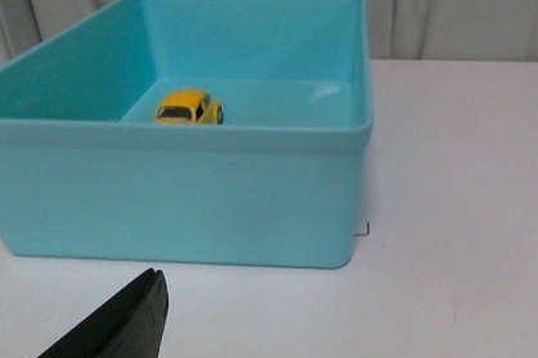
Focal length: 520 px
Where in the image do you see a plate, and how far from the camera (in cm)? No plate in view
